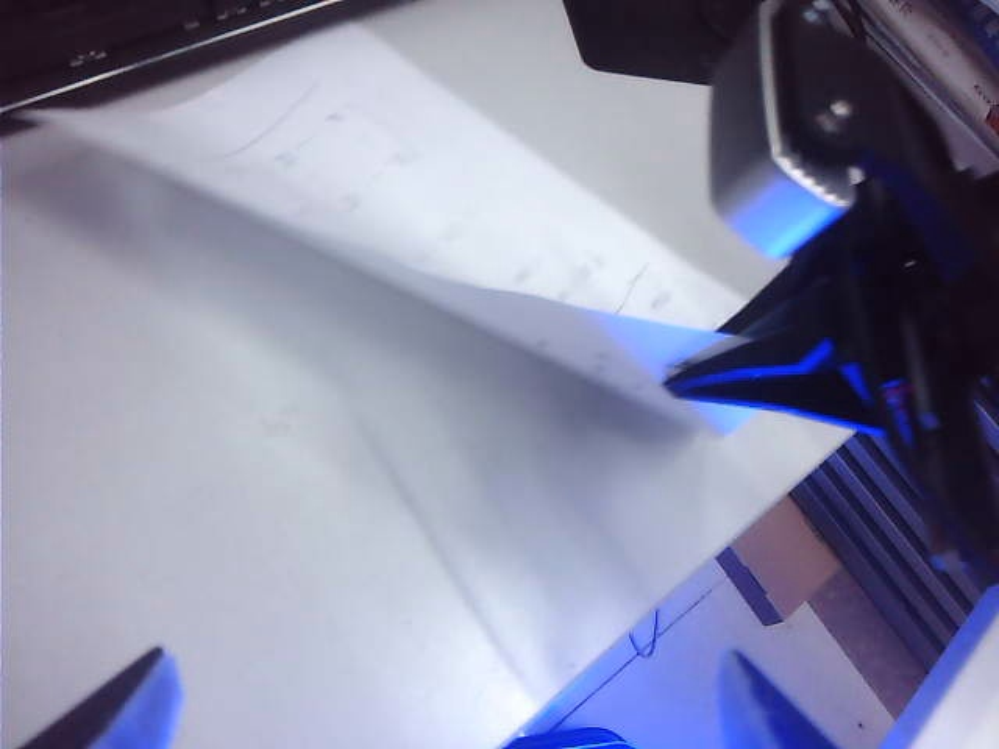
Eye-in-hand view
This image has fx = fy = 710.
(1) Could you work out the full three-part move from my fingertips to the paper located at 331,139? I need it in mm. Return JSON. Use signs: + is right and down and forward.
Solution: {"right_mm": -85, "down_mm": -10, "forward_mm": 306}
